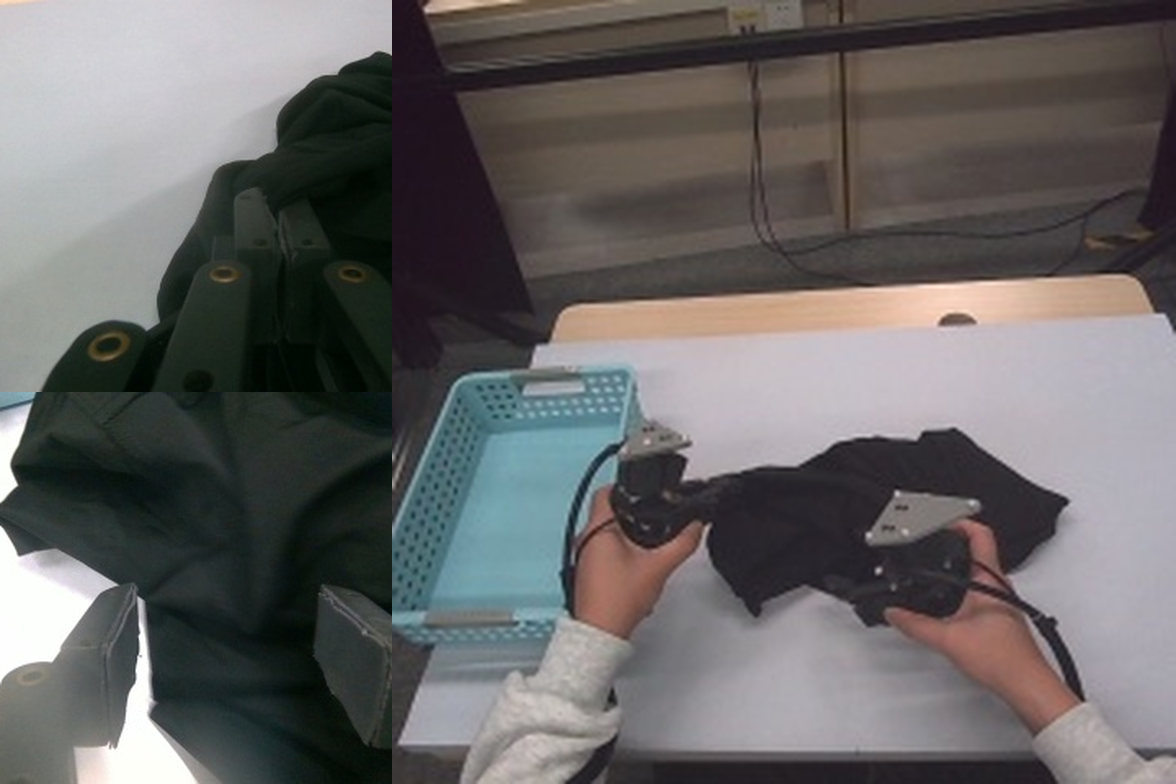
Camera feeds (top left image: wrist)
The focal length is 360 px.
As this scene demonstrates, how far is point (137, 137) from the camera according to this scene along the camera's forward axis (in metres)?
0.228

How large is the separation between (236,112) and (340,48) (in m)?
0.154

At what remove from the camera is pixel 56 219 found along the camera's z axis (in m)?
0.189

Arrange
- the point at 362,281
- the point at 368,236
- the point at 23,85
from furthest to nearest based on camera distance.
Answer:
the point at 23,85, the point at 368,236, the point at 362,281

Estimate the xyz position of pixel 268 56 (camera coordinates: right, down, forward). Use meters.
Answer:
(0.063, -0.120, 0.300)

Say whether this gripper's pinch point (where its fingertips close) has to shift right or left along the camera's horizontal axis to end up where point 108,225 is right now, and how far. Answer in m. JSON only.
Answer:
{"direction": "left", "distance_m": 0.066}

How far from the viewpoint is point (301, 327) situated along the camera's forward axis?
0.078m

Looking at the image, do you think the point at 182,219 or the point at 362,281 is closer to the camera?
the point at 362,281

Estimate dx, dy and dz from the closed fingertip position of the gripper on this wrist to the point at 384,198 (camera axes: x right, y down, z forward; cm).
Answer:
(5.6, -0.7, 2.7)

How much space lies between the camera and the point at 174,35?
29.8 cm

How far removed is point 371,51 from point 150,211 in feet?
0.926

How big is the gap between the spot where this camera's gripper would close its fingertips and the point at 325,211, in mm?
30

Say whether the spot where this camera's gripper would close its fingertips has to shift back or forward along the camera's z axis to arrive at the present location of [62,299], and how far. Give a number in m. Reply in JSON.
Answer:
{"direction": "forward", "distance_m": 0.054}

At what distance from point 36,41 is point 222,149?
160mm

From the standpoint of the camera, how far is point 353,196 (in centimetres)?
13.4

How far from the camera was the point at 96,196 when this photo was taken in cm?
19.9

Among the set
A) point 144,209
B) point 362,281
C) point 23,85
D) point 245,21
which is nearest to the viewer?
point 362,281

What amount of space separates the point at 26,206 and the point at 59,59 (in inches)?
4.87

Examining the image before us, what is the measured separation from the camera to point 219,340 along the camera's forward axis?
5.5 centimetres

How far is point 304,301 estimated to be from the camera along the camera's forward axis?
0.256 feet

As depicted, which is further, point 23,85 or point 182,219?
point 23,85

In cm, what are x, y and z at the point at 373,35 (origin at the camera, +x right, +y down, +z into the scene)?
(18.5, -16.8, 35.1)

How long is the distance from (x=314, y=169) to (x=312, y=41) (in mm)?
263

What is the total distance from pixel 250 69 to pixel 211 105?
0.060 m

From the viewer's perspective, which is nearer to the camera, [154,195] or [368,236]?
[368,236]

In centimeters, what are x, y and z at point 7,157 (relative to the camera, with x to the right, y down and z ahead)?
(-10.3, -2.1, 20.7)

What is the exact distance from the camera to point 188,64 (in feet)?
0.912
